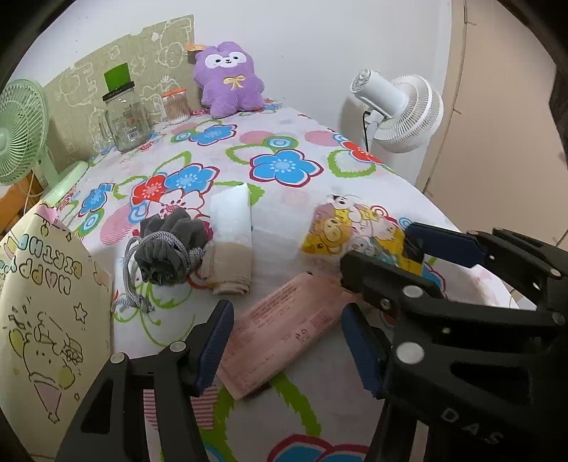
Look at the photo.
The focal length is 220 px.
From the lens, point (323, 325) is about 11.5 centimeters away.
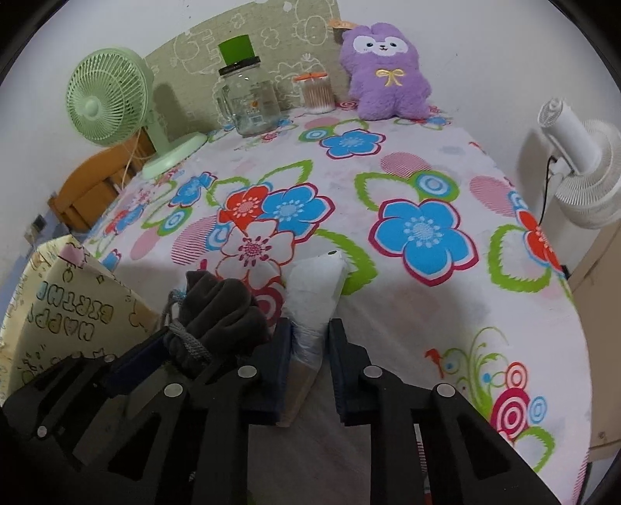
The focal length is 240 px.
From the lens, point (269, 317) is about 14.4 centimeters away.
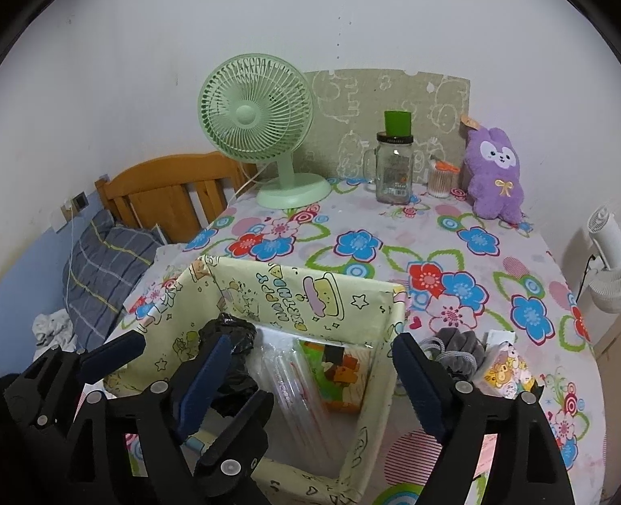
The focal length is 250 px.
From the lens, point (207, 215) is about 80.8 centimeters away.
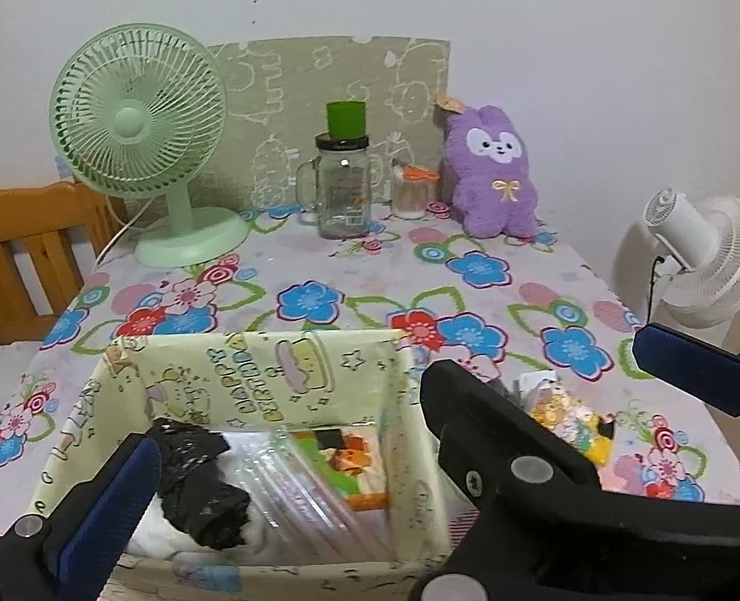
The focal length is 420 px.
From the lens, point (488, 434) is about 7.5 centimeters away.
